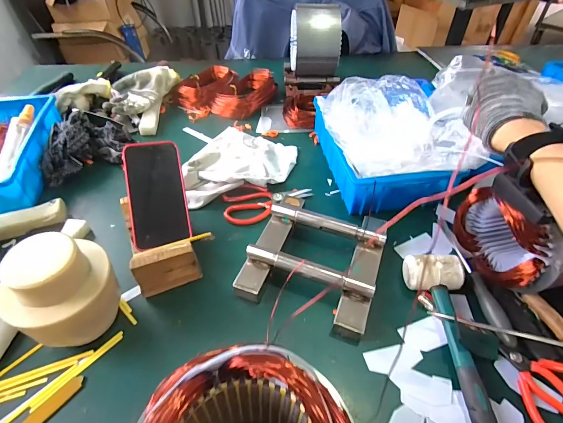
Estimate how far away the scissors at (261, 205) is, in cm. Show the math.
Edge pixels: (234, 225), (310, 188)
Physical size across the line of sight ≈ 15.0 cm
Size in pixels = √((310 − 234)² + (225 − 188)²) = 85 px
Focal length ≈ 340 px
Distance from the camera = focal length × physical size / size in pixels = 340 × 15.0 / 85 = 60.0 cm
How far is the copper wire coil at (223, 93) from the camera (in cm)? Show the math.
Edge pixels: (172, 93), (277, 90)
Physical size across the line of sight ≈ 26.6 cm
Size in pixels = √((277 − 172)² + (93 − 90)²) = 105 px
Distance from the camera = focal length × physical size / size in pixels = 340 × 26.6 / 105 = 86.1 cm
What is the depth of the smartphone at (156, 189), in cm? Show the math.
Edge pixels: (144, 142), (162, 246)
Physical size across the line of sight ≈ 15.7 cm
Size in pixels = √((162 − 144)² + (246 − 142)²) = 106 px
Distance from the camera = focal length × physical size / size in pixels = 340 × 15.7 / 106 = 50.4 cm
